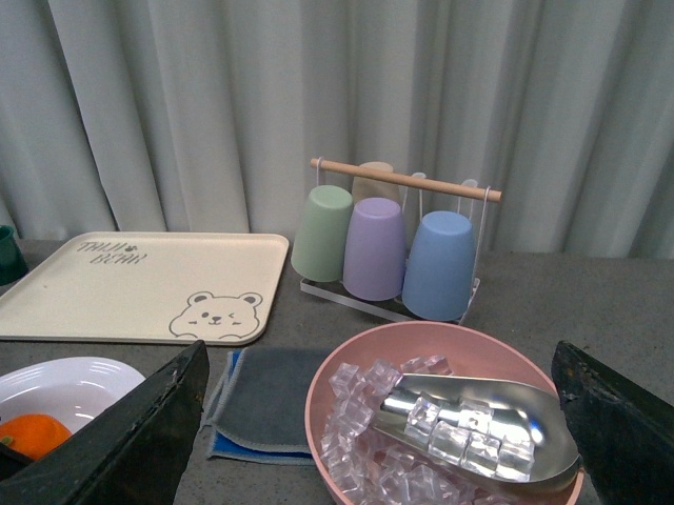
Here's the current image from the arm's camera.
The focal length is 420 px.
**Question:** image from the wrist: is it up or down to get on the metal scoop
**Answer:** down

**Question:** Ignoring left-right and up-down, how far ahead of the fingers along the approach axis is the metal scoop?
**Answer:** 13.5 centimetres

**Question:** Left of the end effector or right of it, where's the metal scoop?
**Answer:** right

